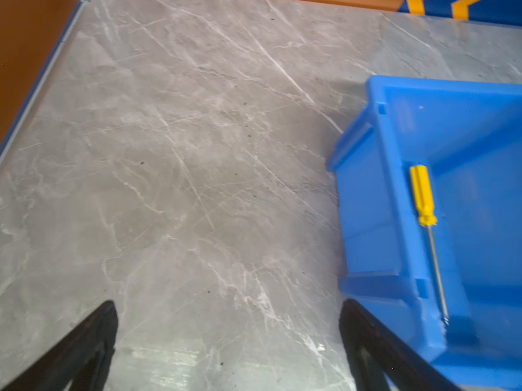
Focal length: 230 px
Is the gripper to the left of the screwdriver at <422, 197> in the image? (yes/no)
yes

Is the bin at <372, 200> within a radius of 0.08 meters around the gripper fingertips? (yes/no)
no

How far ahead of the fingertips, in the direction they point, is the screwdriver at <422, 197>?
Around 17.4 centimeters forward.

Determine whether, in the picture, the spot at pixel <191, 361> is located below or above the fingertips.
The spot at pixel <191, 361> appears below the fingertips in the picture.

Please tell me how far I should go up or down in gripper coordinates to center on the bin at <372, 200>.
Go 2.2 centimeters down.

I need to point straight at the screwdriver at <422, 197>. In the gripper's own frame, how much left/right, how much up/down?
Move 23.1 centimeters right and 5.1 centimeters down.

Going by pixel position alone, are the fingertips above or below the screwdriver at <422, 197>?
In the photo, the fingertips are below the screwdriver at <422, 197>.

